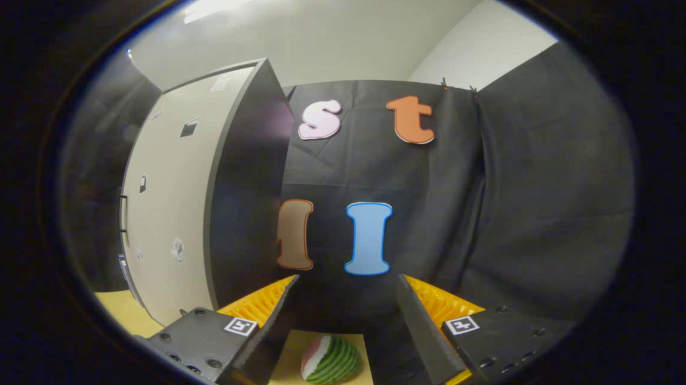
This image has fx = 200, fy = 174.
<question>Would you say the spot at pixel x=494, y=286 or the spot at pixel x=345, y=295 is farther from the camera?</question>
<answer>The spot at pixel x=345, y=295</answer>
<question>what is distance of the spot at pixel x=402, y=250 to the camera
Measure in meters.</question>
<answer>About 0.660 m</answer>
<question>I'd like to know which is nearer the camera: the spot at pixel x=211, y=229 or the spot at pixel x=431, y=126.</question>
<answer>The spot at pixel x=211, y=229</answer>
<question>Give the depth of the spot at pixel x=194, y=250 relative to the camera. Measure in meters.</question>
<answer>About 0.253 m</answer>
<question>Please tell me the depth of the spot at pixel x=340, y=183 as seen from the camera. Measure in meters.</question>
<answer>About 0.709 m</answer>
